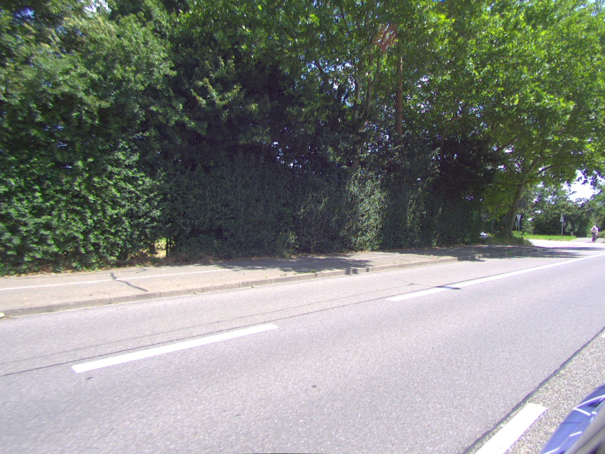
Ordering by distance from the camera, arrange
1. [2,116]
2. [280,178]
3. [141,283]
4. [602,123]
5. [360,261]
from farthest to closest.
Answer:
[602,123] > [280,178] > [360,261] > [2,116] > [141,283]

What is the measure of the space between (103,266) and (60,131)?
11.8 feet

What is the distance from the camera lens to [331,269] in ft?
38.4

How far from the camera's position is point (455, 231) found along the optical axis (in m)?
24.4

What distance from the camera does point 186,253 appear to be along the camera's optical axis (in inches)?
480

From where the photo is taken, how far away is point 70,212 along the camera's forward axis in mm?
9709

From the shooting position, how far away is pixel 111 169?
10.1 meters

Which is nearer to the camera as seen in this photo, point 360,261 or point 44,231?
point 44,231

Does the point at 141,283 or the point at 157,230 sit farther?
the point at 157,230

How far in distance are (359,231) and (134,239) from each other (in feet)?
33.6

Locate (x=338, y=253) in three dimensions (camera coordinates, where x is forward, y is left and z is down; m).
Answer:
(16.47, -1.56, 1.11)

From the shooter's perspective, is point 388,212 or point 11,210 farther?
point 388,212

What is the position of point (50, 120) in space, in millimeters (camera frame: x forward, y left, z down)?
(9251, 6434, -2616)

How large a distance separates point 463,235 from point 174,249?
63.9 ft

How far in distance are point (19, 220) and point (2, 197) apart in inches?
25.1

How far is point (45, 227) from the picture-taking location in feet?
30.8

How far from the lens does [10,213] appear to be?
8.72m

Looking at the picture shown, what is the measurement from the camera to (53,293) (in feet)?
23.4

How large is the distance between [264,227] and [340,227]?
4113 millimetres

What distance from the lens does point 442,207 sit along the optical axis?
22792mm

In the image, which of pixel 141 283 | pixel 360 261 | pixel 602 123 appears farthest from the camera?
pixel 602 123

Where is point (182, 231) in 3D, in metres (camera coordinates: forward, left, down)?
(12.11, 3.94, 0.15)

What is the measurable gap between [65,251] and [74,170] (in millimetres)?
2101
